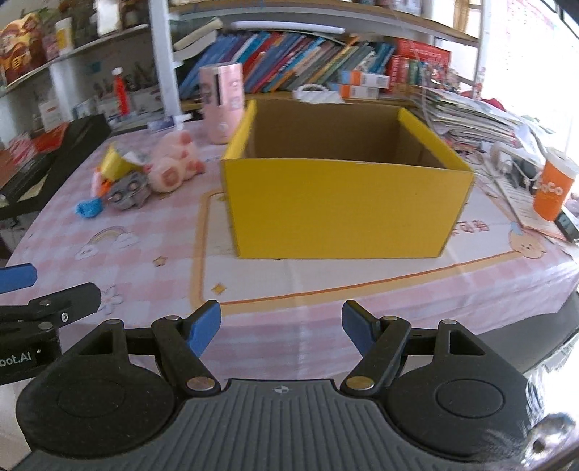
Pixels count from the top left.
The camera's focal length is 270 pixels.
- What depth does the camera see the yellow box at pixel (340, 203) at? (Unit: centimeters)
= 23.5
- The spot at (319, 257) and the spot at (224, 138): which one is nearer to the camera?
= spot at (319, 257)
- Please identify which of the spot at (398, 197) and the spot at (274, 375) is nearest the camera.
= spot at (398, 197)
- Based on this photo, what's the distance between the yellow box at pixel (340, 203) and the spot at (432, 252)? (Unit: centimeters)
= 14.0
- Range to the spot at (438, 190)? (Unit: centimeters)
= 22.0
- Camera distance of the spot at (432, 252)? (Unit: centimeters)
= 27.9
